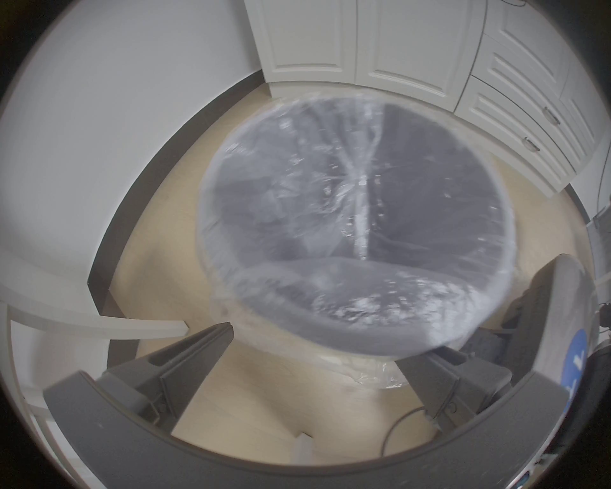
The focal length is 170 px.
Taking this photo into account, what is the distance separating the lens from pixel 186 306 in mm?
313

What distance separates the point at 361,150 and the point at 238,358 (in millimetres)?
396

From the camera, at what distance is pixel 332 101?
13.8 cm

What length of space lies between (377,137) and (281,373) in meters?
0.39

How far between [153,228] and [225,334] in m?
0.55

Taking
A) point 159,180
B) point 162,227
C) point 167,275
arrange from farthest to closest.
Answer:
point 159,180
point 162,227
point 167,275

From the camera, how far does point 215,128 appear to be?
22.78 inches

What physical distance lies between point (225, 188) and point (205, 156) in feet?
1.81

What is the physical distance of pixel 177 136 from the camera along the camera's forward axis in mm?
474

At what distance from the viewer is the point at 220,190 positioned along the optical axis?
120mm

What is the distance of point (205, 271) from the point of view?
0.34m

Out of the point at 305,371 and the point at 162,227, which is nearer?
the point at 305,371

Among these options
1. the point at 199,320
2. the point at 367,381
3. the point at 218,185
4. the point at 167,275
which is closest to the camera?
the point at 218,185

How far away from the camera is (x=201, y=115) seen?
52.9 cm

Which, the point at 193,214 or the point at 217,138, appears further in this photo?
the point at 217,138

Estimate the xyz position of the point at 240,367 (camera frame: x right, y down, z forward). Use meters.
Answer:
(-0.125, 0.235, 0.261)

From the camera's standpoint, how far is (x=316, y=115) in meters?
0.15

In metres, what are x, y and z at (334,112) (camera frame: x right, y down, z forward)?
(0.032, -0.144, 0.147)

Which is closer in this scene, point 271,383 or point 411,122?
point 411,122

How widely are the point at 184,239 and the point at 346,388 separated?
49.7 centimetres

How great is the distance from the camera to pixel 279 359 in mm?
263

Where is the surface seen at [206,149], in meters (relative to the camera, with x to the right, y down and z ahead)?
(-0.382, -0.369, 0.519)

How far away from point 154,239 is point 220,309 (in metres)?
0.33
